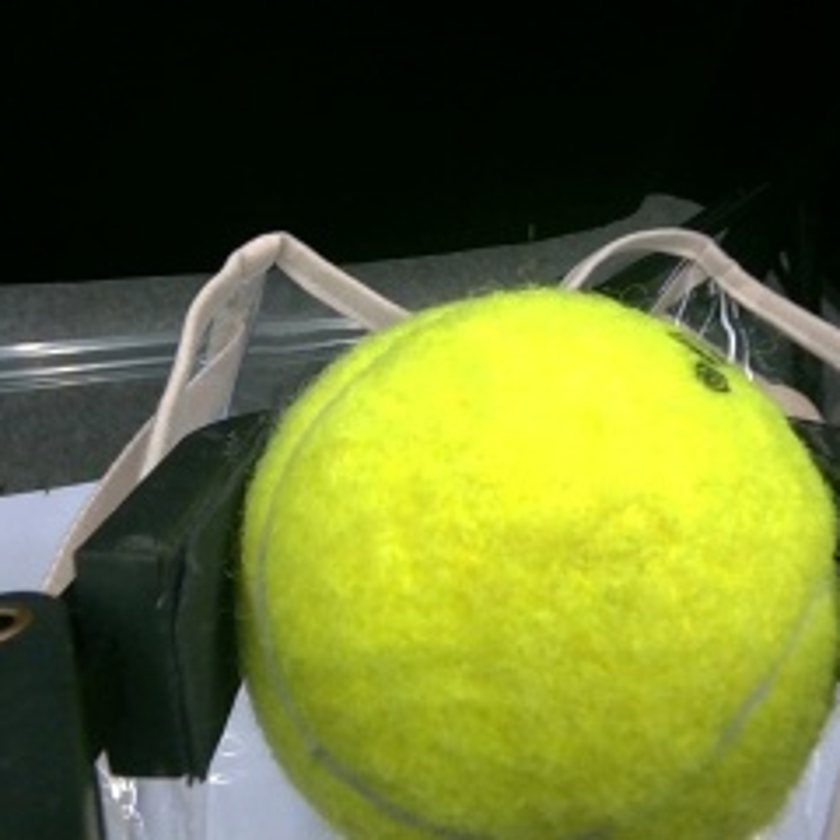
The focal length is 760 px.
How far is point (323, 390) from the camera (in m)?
0.081
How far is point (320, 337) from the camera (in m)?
1.390
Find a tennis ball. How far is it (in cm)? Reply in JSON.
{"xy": [544, 596], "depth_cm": 6.5}
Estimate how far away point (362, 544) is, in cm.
6.9
